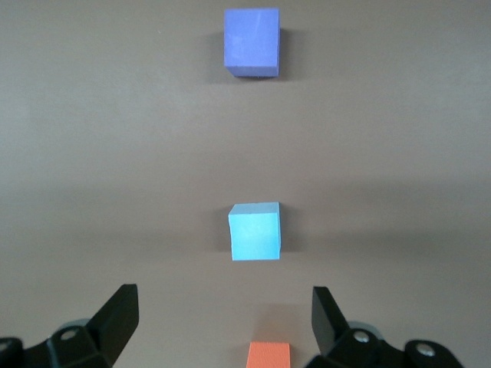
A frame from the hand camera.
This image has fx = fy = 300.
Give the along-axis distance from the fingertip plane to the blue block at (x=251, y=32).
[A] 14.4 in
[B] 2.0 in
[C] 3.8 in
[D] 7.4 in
D
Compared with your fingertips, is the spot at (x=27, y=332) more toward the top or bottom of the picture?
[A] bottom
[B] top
A
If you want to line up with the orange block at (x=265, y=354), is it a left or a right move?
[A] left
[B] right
B
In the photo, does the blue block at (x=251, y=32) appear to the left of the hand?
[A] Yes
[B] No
B
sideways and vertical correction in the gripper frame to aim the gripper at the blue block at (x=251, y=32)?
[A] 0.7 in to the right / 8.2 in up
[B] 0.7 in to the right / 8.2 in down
A
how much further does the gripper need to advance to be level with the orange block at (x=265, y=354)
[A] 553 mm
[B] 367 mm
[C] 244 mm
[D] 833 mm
C
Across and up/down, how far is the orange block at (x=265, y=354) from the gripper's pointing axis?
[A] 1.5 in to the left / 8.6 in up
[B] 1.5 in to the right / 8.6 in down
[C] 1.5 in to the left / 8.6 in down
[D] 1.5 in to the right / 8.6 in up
B
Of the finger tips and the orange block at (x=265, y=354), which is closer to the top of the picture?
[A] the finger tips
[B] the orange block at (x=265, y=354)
A
